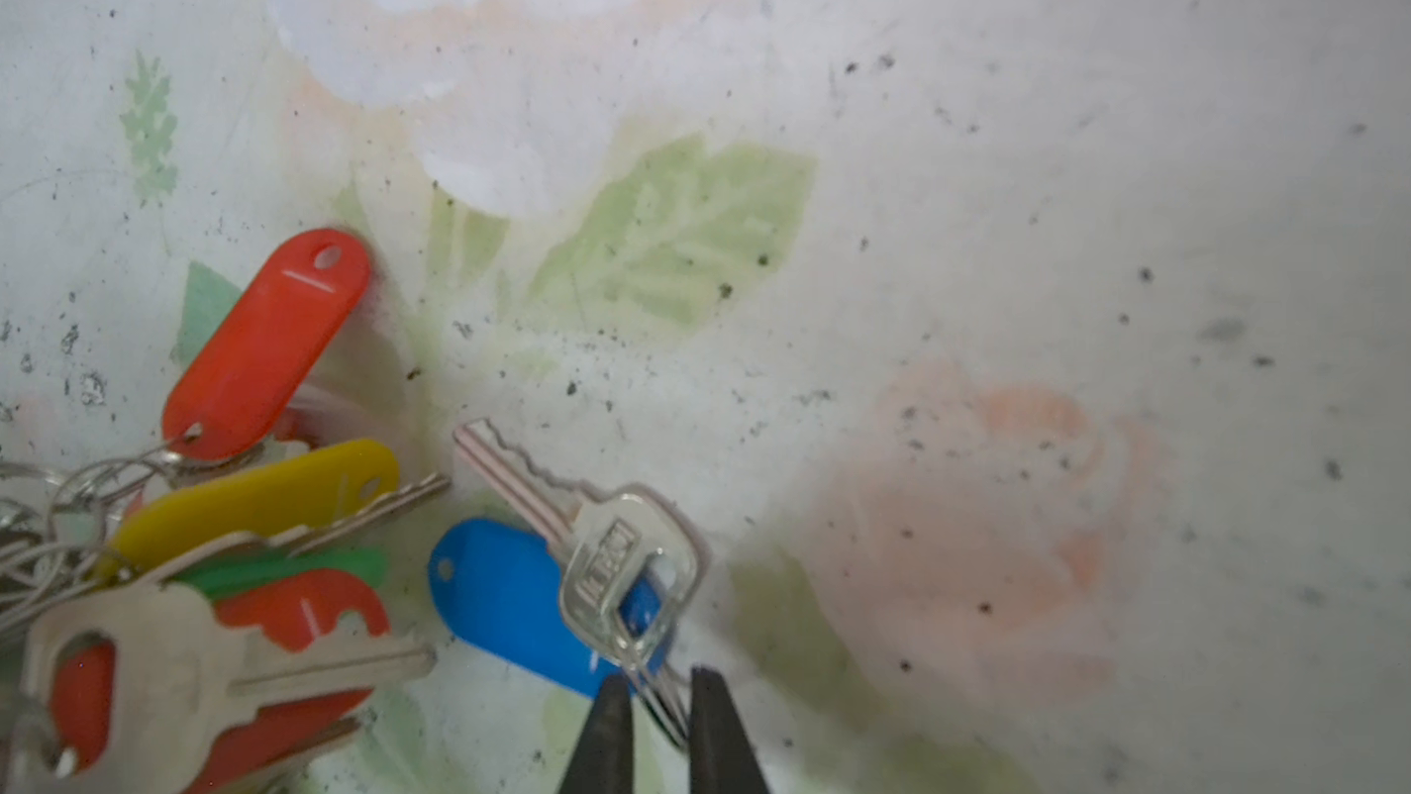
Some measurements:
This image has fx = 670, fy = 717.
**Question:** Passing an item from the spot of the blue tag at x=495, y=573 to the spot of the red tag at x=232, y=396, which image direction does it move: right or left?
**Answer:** left

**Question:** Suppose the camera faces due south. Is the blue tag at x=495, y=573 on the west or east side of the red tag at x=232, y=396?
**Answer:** west

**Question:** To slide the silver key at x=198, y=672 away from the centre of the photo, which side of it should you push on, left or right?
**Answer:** right

